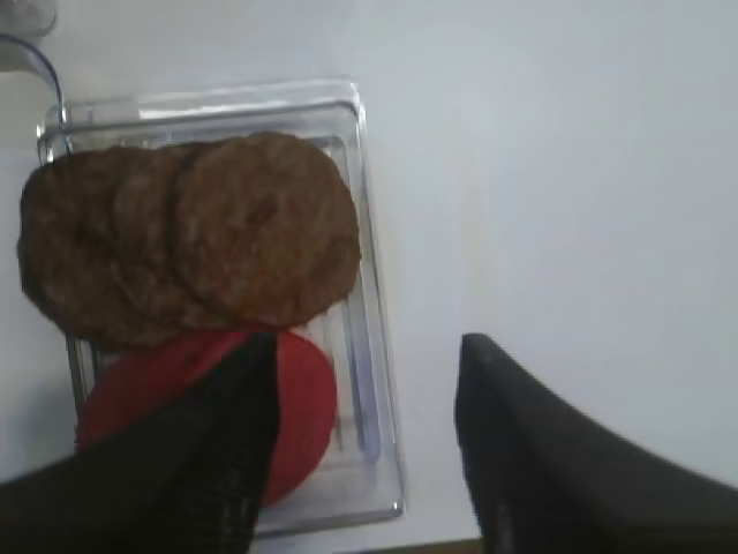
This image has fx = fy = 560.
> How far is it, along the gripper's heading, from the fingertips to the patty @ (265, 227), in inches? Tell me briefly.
Looks like 5.1 inches.
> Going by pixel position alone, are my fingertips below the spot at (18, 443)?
No.
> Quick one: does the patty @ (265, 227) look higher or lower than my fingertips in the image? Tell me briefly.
The patty @ (265, 227) is higher in the image.
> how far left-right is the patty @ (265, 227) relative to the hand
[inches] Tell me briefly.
Close to 1.8 inches to the left.
